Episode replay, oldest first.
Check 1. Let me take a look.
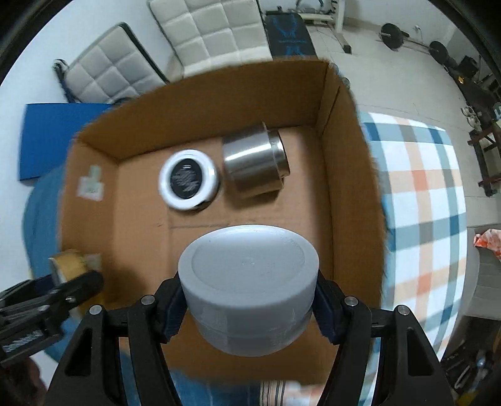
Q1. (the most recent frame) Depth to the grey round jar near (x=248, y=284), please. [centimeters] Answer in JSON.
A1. {"answer_cm": 7.6}

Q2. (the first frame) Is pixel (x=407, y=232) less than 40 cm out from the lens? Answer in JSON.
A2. {"answer": true}

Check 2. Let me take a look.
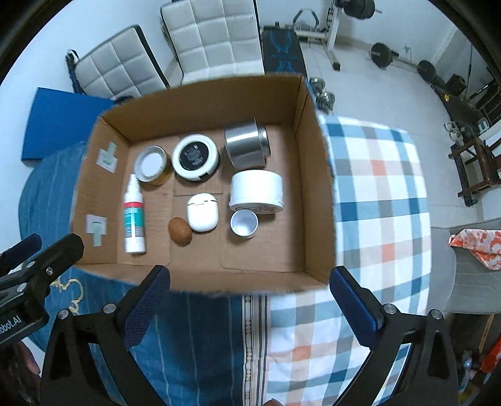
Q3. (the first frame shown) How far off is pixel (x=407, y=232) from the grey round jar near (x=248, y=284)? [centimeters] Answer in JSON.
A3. {"answer_cm": 22.7}

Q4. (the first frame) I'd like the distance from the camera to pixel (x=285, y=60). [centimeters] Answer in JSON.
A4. {"answer_cm": 12.5}

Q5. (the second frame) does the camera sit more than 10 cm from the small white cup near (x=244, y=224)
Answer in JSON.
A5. {"answer": true}

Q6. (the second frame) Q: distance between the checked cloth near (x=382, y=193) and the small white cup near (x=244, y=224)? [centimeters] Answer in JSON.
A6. {"answer_cm": 23.6}

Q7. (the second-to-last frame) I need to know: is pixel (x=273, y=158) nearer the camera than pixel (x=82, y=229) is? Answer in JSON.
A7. {"answer": true}

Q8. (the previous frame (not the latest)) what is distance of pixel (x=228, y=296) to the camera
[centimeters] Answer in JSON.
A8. {"answer_cm": 7.0}

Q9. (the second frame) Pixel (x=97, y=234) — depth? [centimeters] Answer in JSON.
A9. {"answer_cm": 24.4}

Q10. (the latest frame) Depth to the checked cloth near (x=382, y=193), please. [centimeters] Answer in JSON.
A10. {"answer_cm": 26.7}

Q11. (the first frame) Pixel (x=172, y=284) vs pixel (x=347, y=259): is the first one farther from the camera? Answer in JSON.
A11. {"answer": false}

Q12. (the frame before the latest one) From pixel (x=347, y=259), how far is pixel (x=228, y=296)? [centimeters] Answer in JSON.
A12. {"answer_cm": 12.8}

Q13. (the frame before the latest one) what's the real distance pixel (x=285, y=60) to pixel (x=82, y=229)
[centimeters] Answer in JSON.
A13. {"answer_cm": 32.0}

